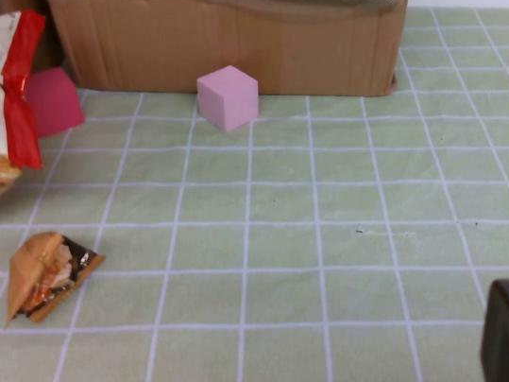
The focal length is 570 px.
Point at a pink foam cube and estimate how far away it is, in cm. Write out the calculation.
Position in the image: (228, 96)
Edge pixels: (199, 110), (258, 86)
Size in the image = √((258 − 199)² + (110 − 86)²) = 64 px
Actual size ≈ 5.8 cm
Distance from the camera = focal length × actual size / size in the image = 570 × 5.8 / 64 = 51.7 cm
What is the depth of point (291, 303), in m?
0.382
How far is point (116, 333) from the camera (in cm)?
35.8
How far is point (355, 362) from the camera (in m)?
0.354
